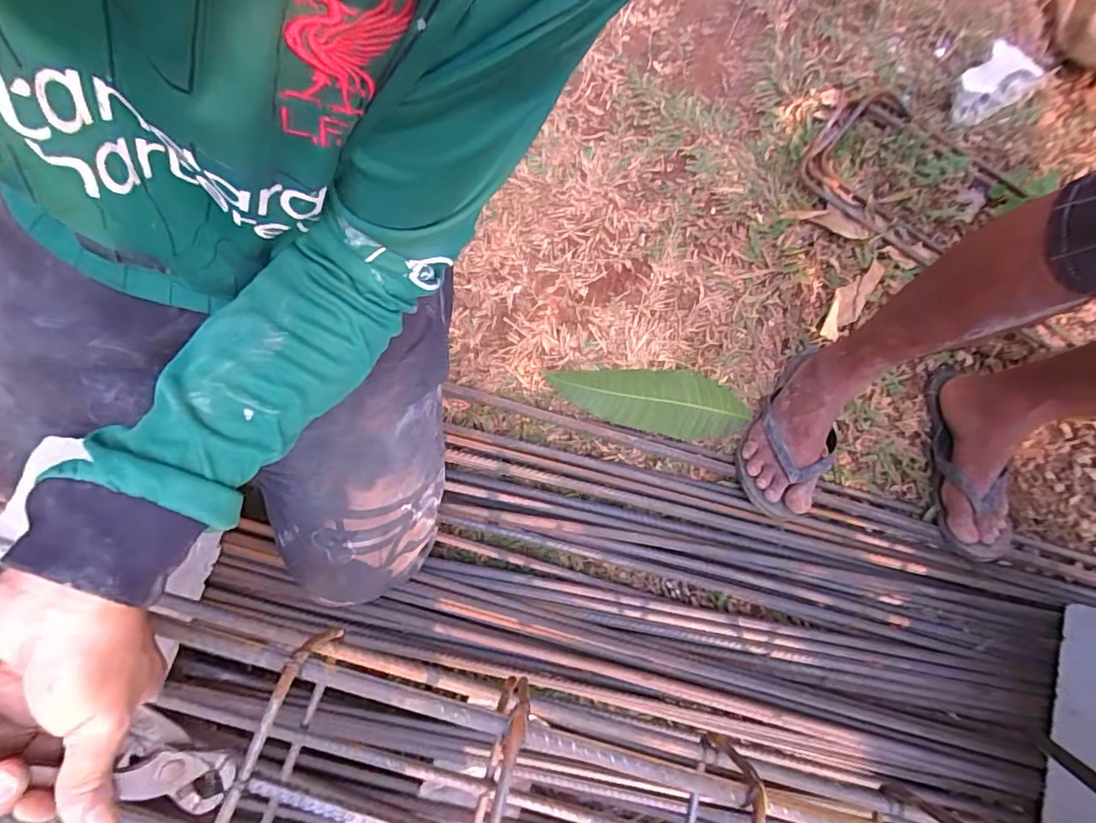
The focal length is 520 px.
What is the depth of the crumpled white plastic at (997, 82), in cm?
78.8
